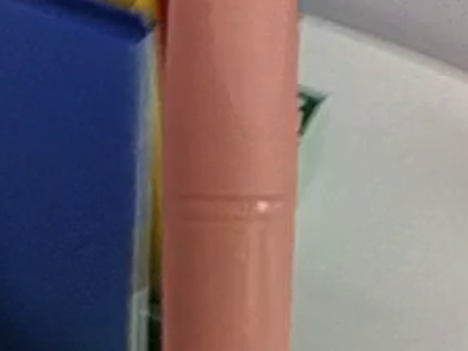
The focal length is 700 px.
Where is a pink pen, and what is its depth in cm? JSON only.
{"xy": [232, 89], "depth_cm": 5.6}
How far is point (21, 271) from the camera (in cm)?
36.4
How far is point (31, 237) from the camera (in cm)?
33.9
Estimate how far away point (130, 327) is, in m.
0.340
